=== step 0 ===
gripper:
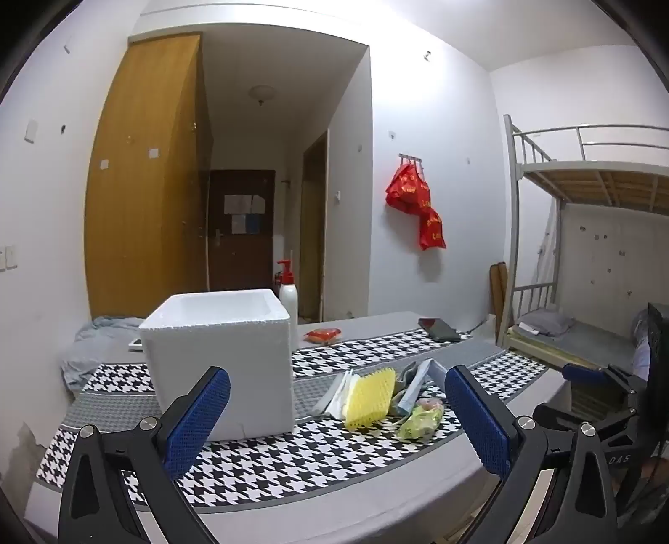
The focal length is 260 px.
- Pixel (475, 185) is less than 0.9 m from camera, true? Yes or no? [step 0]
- No
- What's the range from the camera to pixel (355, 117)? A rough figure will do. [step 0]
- Approximately 1.7 m
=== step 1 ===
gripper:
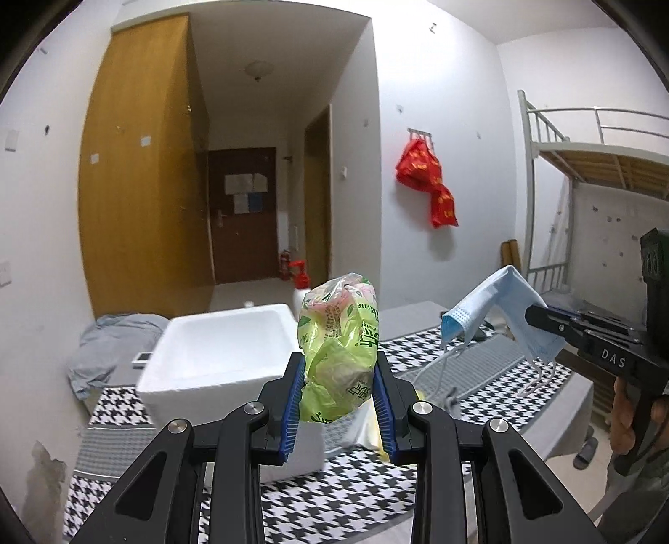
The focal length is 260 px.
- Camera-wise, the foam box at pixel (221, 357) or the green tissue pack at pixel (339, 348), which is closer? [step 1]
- The green tissue pack
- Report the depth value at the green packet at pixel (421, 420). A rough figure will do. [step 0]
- Approximately 0.3 m
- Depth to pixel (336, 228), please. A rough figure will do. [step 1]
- Approximately 2.2 m
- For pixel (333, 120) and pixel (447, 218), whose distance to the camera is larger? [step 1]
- Pixel (333, 120)
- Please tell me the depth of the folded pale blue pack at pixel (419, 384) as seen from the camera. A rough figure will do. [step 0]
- Approximately 0.3 m
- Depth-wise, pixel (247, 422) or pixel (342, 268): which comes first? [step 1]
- Pixel (247, 422)
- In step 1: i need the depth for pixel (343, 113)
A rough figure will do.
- Approximately 1.8 m
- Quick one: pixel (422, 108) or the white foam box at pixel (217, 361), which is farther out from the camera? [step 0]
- Pixel (422, 108)
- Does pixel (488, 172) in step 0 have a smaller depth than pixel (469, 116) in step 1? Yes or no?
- No
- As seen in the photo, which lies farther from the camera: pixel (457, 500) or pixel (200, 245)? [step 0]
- Pixel (200, 245)
